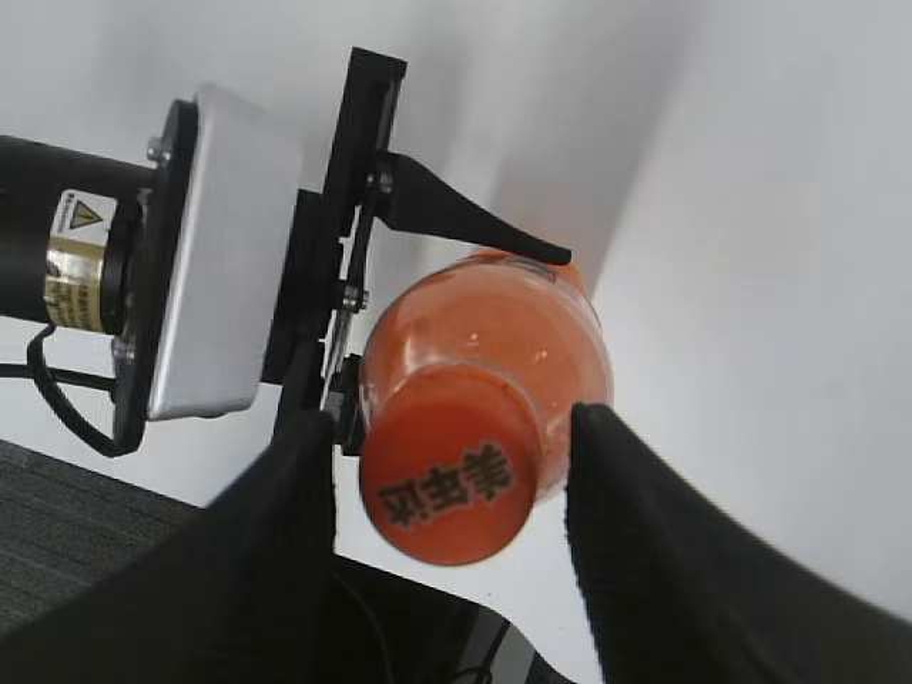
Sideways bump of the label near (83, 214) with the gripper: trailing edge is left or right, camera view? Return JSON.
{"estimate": "right"}
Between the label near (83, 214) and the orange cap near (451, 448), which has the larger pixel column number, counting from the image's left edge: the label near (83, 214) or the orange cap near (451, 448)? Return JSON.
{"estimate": "the orange cap"}
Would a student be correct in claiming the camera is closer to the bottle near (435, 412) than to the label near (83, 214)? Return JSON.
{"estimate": "yes"}
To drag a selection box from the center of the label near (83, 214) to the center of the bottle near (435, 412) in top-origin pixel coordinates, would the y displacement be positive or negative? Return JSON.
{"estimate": "positive"}
